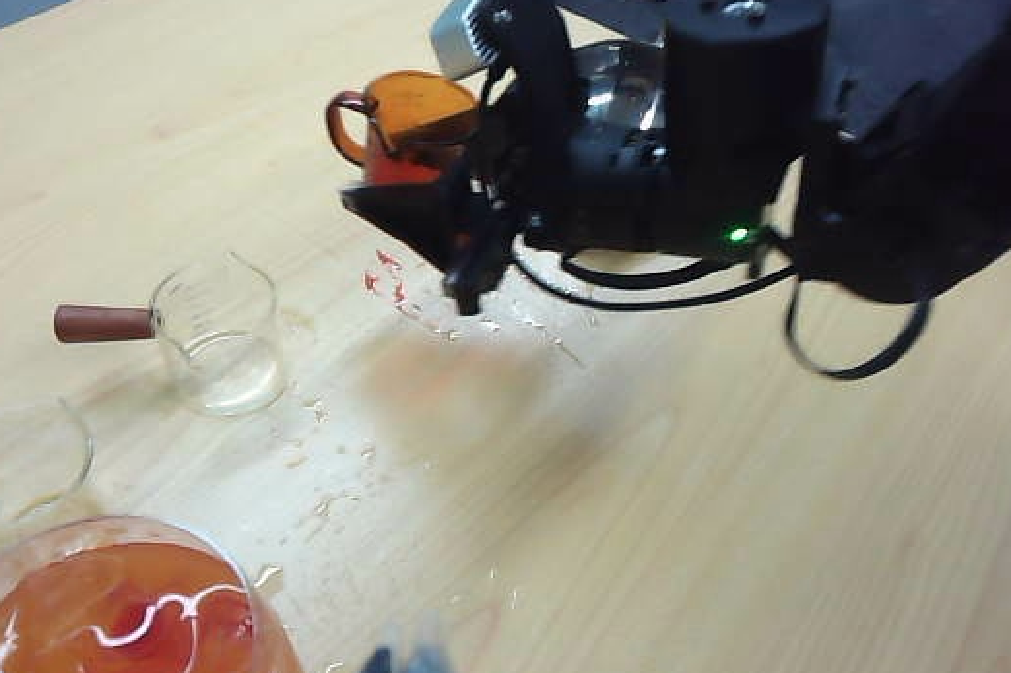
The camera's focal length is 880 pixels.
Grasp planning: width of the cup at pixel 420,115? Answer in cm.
5.5cm
